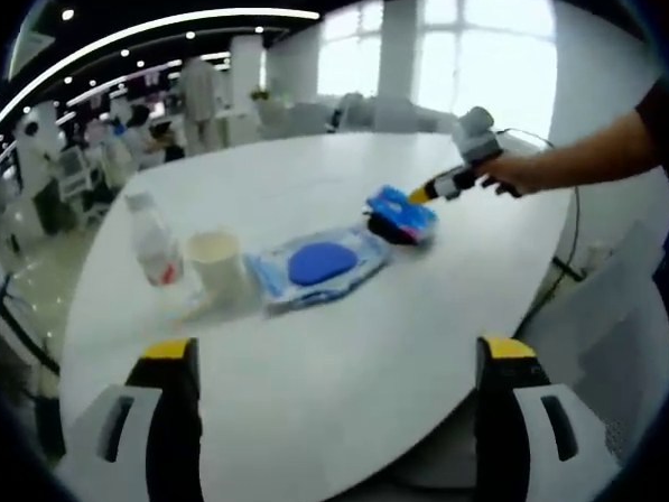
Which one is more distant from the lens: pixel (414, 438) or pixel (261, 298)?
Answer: Pixel (261, 298)
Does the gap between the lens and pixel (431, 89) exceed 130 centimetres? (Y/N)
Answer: Y
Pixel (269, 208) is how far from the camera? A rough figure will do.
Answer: 51 centimetres
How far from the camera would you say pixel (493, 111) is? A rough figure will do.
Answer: 173 centimetres
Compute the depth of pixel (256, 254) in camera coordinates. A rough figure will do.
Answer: 36 centimetres
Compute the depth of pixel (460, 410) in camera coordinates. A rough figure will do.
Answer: 19 centimetres
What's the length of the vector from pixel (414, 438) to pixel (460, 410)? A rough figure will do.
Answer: 6 centimetres
